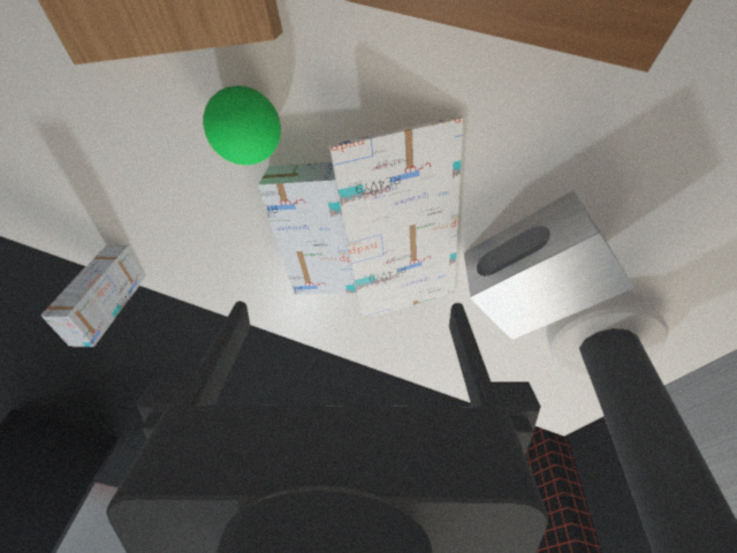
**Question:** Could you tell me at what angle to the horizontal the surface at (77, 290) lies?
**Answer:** ~90 degrees

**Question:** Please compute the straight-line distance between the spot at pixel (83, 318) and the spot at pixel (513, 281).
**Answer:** ~11.8 inches

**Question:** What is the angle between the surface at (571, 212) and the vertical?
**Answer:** ~0 degrees

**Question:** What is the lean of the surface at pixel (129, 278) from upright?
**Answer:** ~0 degrees

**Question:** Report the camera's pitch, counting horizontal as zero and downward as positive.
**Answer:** ~47 degrees

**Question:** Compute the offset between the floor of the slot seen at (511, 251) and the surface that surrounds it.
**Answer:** ~0.6 inches

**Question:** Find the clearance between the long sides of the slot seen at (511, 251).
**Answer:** ~1.0 inches

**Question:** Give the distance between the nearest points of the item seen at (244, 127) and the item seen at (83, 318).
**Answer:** ~5.9 inches

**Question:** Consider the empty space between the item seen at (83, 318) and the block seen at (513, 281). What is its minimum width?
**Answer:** ~10.7 inches

